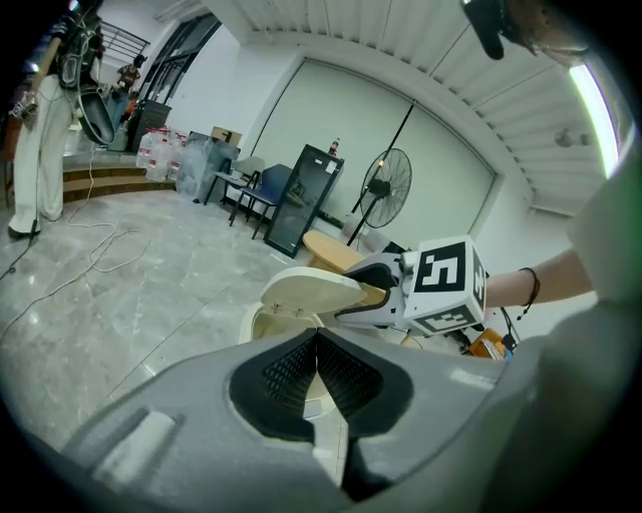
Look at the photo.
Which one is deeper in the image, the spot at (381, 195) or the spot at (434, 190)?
the spot at (434, 190)

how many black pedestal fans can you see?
There is one black fan.

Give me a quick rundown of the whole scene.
Wide fisheye view of a bright room with a shiny grey tiled floor, white walls and a ribbed white ceiling. A cream container with its lid up sits just past the gripper, and an arm reaches in from the right next to a white block with black square markings. Further back there are seats, a dark glass-fronted cabinet and large plastic bottles, with someone in light trousers standing at the left.

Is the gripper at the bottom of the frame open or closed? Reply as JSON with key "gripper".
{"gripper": "closed"}

